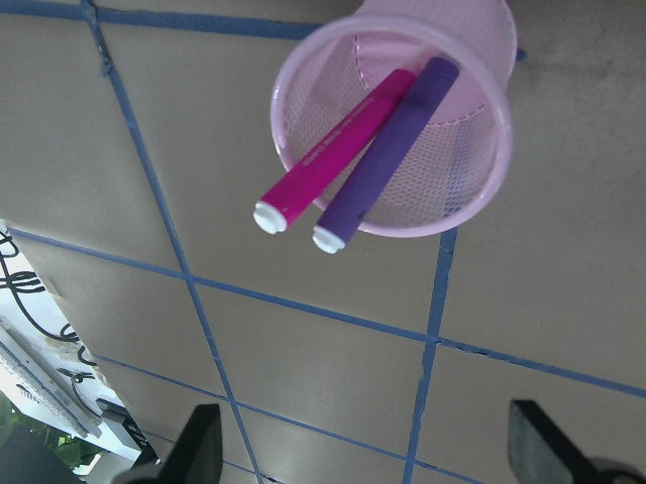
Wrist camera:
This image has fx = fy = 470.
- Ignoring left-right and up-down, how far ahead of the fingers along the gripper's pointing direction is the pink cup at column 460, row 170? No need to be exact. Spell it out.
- Two inches
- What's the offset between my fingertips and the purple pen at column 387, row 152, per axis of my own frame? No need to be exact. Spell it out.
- Zero inches right; three inches up; zero inches forward
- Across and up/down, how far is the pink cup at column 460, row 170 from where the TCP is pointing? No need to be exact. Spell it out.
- Two inches right; three inches up
